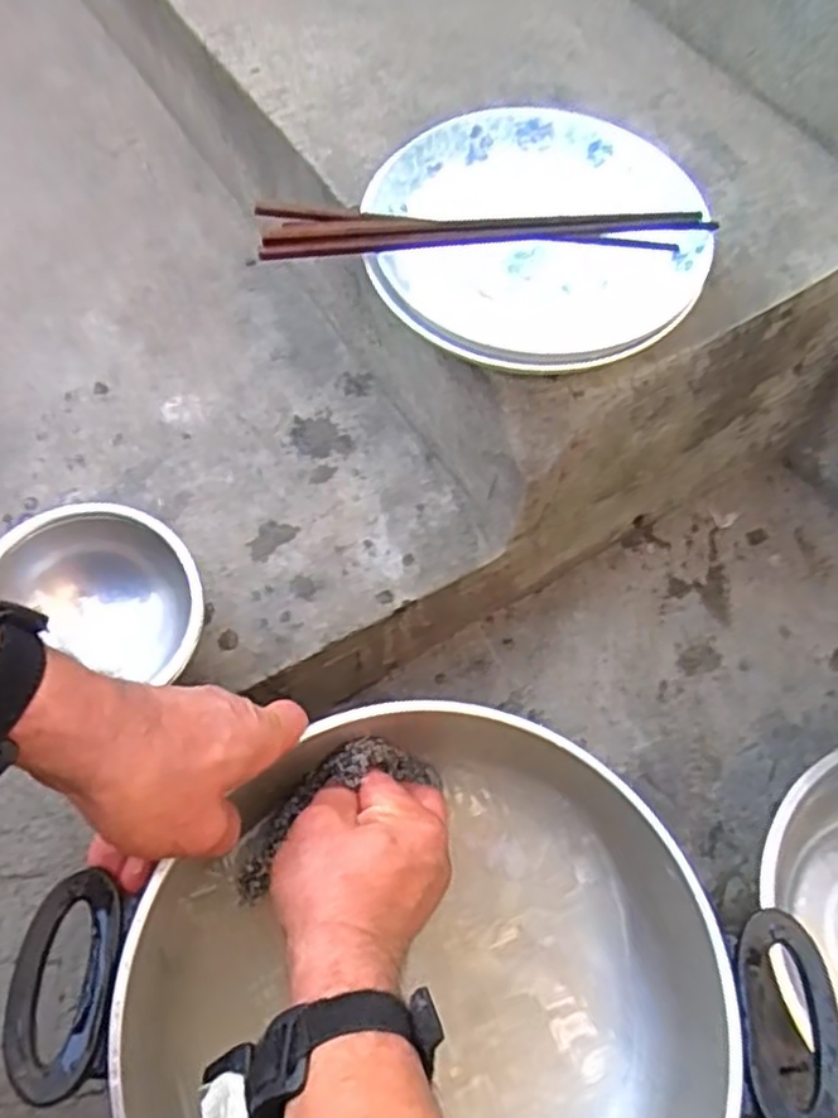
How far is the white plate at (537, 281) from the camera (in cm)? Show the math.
Edges: (364, 258), (713, 258)
Actual size ≈ 21.1 cm
Size in pixels = 713 - 364 = 349 px
Focal length ≈ 840 px
Depth = focal length × actual size / size in pixels = 840 × 21.1 / 349 = 50.8 cm
